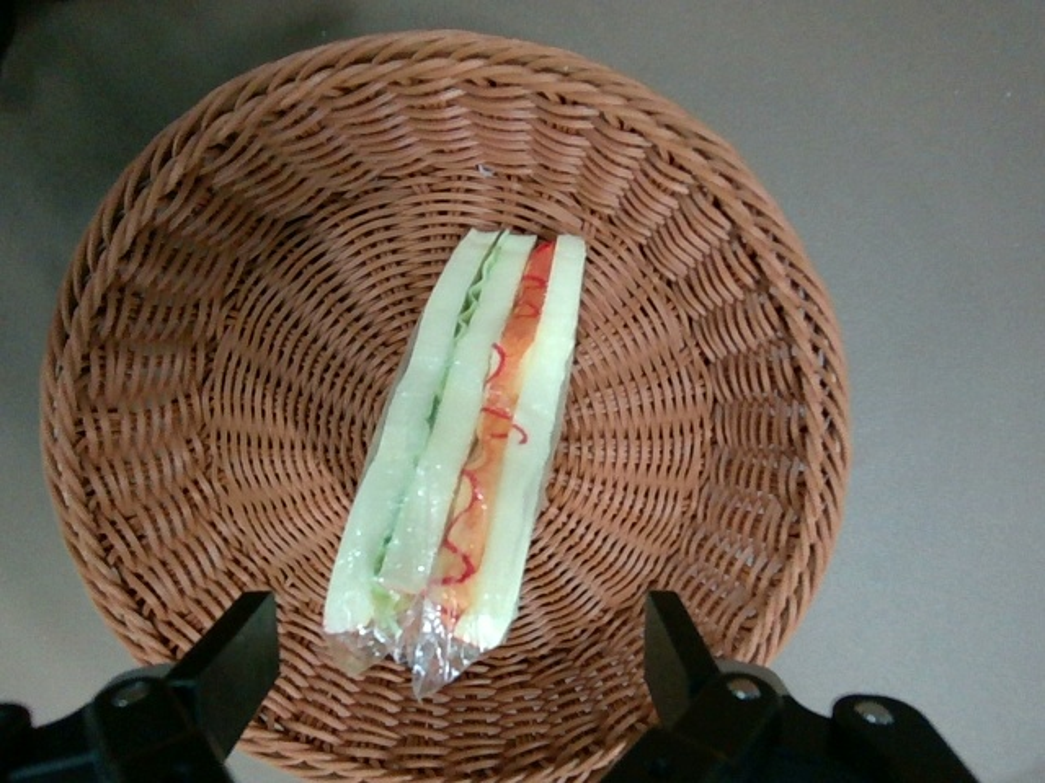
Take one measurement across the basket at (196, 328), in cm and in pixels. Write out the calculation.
True size: about 28.9 cm
Opposite edges: (41, 406), (846, 406)
Size in the image = 846 - 41 = 805 px
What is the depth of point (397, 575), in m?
0.160
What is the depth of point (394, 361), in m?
0.261
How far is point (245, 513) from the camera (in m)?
0.283
